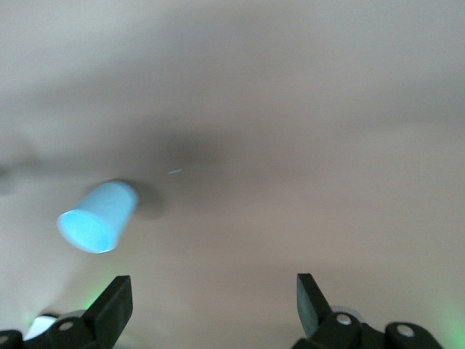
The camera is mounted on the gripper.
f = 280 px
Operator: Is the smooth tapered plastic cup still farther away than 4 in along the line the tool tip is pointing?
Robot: Yes.
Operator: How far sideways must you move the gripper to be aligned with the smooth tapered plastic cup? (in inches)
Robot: 7.6 in left.
